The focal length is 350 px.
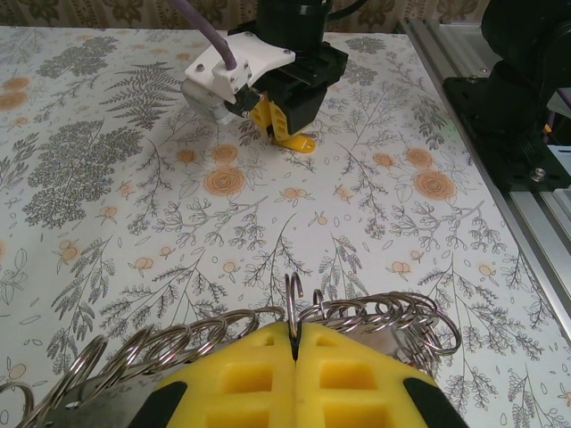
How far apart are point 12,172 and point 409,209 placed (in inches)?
15.06

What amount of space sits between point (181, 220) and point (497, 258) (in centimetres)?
26.6

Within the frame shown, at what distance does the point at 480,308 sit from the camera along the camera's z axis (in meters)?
0.253

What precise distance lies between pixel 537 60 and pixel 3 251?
474 millimetres

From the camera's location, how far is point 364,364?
0.071 m

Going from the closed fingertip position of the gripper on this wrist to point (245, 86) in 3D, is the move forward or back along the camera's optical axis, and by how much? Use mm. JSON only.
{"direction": "forward", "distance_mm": 151}

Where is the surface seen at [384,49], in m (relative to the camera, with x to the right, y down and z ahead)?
(0.145, -0.250, 0.523)

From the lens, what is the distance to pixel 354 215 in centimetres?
30.9

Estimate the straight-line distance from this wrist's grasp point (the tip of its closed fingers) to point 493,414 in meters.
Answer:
0.189

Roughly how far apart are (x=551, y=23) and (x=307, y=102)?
0.204 m

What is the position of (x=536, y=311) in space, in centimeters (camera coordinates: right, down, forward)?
(18.2, 7.1, 25.2)

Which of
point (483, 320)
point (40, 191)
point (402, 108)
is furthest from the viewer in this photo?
point (402, 108)

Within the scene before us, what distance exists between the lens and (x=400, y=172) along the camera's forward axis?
0.347 meters

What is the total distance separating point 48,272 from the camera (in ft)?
0.870

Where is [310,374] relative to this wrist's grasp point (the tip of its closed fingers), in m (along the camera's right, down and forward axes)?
(0.002, -0.004, -0.027)

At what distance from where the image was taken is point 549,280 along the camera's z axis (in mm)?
271

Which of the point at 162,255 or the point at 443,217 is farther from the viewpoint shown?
the point at 443,217

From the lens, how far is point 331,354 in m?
0.074

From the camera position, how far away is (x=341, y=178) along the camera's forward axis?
0.339 m

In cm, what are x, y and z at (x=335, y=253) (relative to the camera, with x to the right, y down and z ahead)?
(3.8, 3.2, 28.2)

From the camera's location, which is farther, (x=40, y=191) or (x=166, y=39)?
(x=166, y=39)

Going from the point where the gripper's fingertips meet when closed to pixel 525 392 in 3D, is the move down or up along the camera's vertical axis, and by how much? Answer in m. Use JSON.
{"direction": "down", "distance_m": 0.078}

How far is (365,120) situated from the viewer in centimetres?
40.3

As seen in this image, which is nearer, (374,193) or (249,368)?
(249,368)

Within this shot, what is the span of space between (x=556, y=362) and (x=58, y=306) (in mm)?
346

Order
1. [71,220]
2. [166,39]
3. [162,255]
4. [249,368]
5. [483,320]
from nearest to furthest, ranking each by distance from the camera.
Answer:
[249,368] < [483,320] < [162,255] < [71,220] < [166,39]

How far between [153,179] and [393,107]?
29.0cm
